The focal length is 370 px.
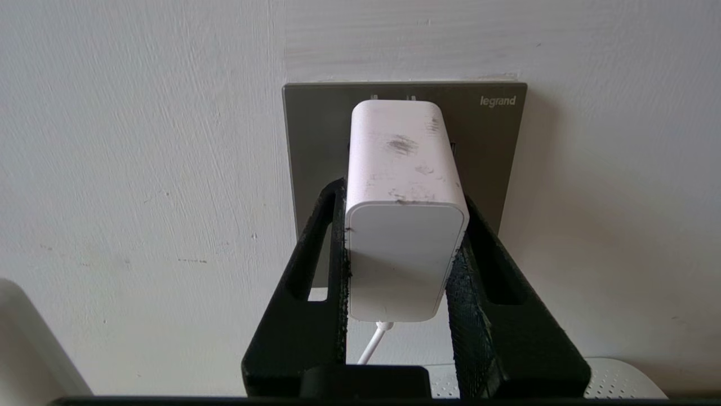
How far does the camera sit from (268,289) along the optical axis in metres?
0.172

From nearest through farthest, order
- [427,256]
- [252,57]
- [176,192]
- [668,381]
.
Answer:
[427,256] → [252,57] → [176,192] → [668,381]

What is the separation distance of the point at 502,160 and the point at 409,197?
64 mm

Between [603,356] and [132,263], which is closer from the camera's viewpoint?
[132,263]

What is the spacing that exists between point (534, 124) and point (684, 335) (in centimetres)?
16.1

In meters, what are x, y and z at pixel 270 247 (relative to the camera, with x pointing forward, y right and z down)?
(0.160, -0.039, 0.017)

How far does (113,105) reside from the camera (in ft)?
0.423

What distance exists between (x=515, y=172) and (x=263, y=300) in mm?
127

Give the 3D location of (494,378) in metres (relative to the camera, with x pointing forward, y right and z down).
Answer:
(0.068, 0.025, 0.032)

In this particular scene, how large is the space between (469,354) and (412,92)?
84 mm

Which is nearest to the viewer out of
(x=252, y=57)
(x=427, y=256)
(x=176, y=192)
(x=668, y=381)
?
(x=427, y=256)

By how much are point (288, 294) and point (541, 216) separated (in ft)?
0.401

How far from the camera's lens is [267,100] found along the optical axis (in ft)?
0.428

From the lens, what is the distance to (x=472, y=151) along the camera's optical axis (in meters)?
0.134

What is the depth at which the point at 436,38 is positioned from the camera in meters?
0.123

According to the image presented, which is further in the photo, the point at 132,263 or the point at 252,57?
the point at 132,263

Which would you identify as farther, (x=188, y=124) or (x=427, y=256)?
(x=188, y=124)

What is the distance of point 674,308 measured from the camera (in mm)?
187

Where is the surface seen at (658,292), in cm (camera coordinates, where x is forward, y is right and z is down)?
(18.2, 14.9, 4.3)

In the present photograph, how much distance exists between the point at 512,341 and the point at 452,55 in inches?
3.75

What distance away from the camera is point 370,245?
3.84 inches

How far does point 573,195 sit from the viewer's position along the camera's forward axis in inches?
6.03

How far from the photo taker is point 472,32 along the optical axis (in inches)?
4.81
